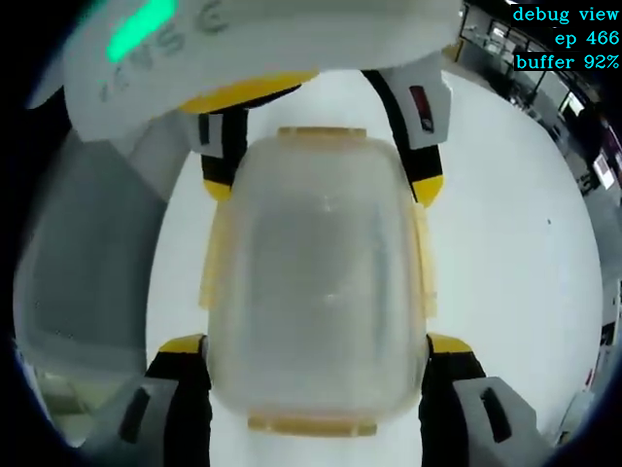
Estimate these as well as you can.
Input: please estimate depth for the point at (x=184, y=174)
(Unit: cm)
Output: 21.4 centimeters
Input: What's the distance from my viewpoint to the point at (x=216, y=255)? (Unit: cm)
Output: 10.2 centimeters
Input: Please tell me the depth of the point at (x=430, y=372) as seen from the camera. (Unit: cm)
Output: 6.5 centimeters
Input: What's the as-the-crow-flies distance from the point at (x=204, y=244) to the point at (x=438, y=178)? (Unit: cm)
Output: 19.6 centimeters
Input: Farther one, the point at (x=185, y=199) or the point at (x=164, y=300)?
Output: The point at (x=185, y=199)
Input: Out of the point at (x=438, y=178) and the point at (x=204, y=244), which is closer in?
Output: The point at (x=438, y=178)
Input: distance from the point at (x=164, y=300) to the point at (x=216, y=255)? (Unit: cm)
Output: 12.2 centimeters
